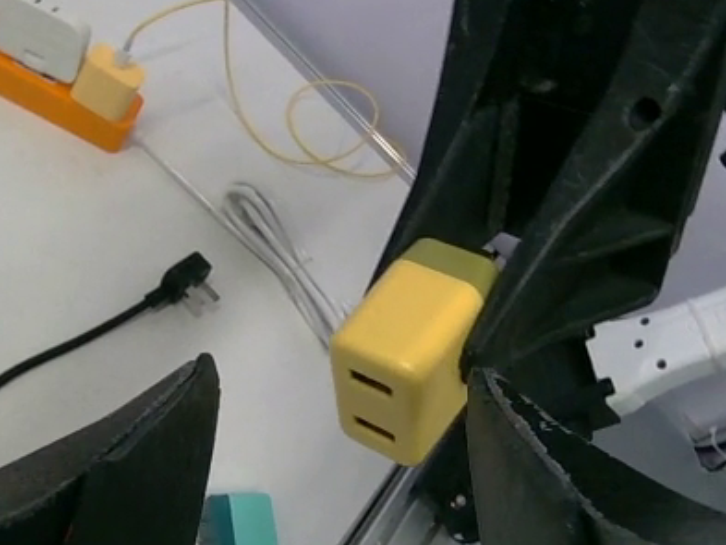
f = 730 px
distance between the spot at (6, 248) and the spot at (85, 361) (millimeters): 98
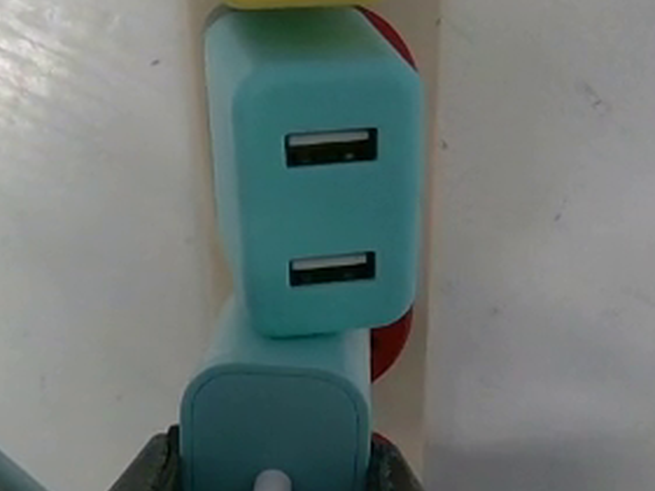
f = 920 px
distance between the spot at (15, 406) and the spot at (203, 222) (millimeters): 67
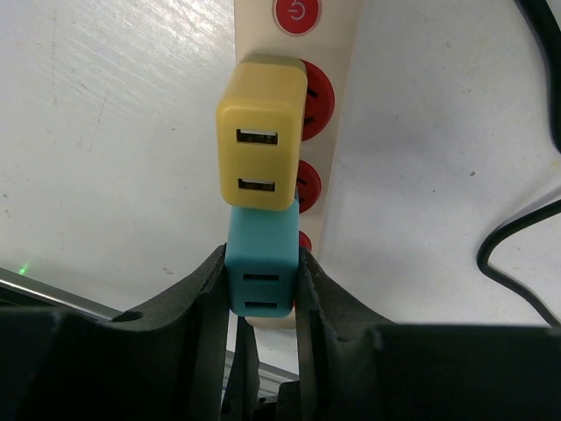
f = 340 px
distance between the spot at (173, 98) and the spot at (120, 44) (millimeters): 33
